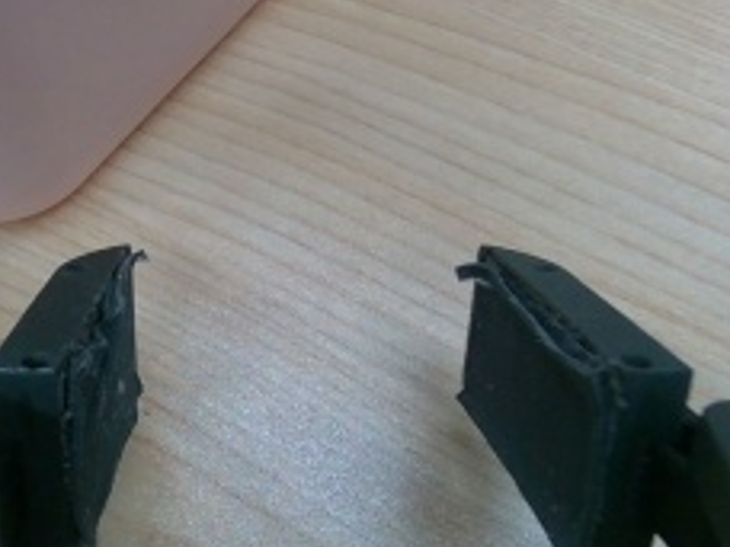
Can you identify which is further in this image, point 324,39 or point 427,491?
point 324,39

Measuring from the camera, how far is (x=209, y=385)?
0.116 m

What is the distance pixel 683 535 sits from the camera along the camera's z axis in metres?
0.073

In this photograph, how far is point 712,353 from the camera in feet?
0.428

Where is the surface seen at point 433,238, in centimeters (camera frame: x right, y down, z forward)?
(1.2, -0.7, 13.5)

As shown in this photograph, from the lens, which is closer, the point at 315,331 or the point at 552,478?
the point at 552,478

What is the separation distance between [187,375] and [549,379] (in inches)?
2.41

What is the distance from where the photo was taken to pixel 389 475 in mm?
113

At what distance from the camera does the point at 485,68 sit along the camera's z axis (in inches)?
6.16

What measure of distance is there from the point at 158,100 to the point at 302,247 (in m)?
0.045

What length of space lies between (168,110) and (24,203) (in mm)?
38

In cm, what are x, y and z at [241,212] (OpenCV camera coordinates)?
(-2.4, -1.2, 13.3)

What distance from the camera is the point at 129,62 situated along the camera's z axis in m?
0.121

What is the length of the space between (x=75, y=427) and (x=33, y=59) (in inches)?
2.35

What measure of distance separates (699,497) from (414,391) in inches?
2.15

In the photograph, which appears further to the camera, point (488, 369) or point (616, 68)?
point (616, 68)

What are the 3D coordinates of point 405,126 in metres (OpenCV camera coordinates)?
(0.008, -0.031, 0.147)

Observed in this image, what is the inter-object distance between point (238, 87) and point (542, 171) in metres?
0.065

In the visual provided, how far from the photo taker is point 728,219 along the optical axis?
0.144 m

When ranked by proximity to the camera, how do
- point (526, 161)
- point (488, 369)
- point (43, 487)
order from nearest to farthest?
point (43, 487) → point (488, 369) → point (526, 161)

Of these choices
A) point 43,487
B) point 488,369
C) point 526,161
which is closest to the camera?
point 43,487

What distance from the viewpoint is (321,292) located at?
127mm

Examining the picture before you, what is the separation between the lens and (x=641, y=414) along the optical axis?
73 mm
